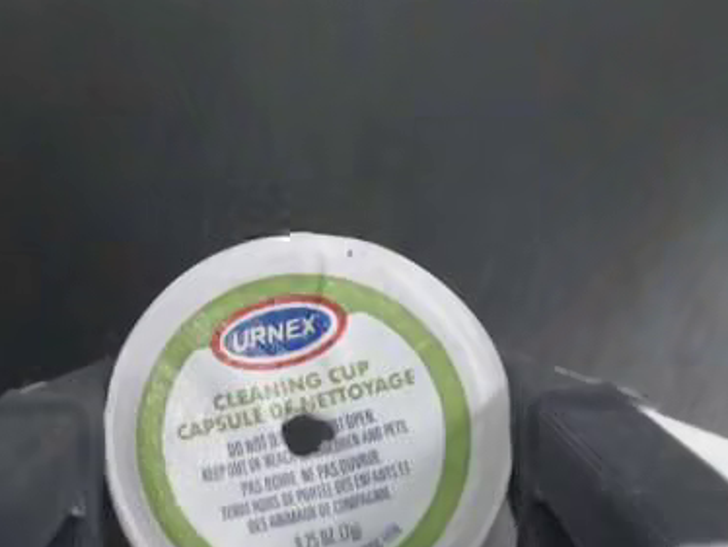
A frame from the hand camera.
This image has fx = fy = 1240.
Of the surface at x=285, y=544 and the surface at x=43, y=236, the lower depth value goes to the surface at x=285, y=544.
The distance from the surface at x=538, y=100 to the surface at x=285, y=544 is 190 mm.
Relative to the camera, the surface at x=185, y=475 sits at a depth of 115 mm.
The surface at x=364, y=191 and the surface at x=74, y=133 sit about 65 mm from each other.
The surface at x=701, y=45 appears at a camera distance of 296 mm.
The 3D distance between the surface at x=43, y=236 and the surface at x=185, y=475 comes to 159 mm.
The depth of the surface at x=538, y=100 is 287 mm.
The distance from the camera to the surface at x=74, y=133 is 271 mm.
